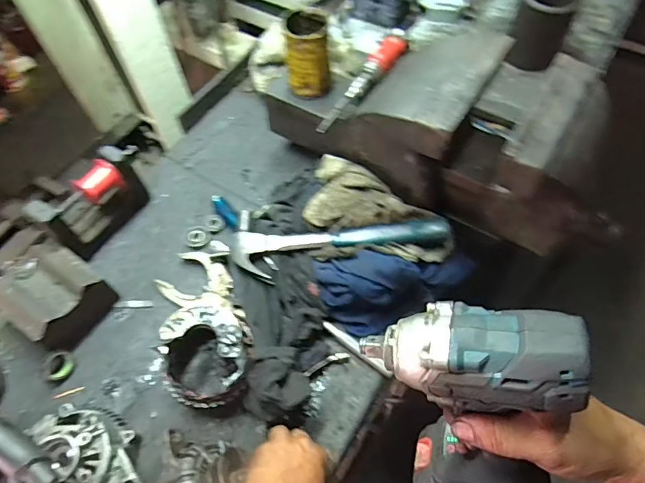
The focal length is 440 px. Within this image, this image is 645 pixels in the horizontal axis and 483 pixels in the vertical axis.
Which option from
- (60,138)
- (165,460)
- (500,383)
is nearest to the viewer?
(500,383)

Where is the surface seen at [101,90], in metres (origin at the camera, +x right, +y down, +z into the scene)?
(-0.575, -0.394, 1.144)

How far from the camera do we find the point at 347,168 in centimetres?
68.0

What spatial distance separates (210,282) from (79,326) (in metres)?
0.206

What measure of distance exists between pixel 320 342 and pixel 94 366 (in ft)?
1.131

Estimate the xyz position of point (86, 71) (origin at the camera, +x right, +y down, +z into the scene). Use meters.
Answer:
(-0.582, -0.420, 1.084)

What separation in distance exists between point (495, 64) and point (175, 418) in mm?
645

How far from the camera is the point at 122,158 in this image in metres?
0.694

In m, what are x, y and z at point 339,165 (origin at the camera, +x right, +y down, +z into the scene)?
(0.027, -0.119, 0.687)

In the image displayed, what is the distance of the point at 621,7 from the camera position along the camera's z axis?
99.5 cm

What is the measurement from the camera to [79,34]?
3.378 ft

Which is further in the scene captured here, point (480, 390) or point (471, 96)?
point (471, 96)

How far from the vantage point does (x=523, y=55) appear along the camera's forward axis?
33.69 inches

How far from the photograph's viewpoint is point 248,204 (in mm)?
803

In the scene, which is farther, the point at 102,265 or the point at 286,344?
the point at 102,265

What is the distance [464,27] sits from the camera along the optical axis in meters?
0.982

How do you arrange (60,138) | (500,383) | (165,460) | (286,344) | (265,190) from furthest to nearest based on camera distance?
(60,138), (265,190), (286,344), (165,460), (500,383)

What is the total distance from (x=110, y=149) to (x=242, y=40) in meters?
0.568

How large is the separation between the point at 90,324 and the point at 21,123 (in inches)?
74.73

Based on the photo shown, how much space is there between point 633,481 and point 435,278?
15.84 inches

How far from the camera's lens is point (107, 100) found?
117.6cm

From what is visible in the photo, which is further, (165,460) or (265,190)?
(265,190)

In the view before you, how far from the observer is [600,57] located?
2.978ft
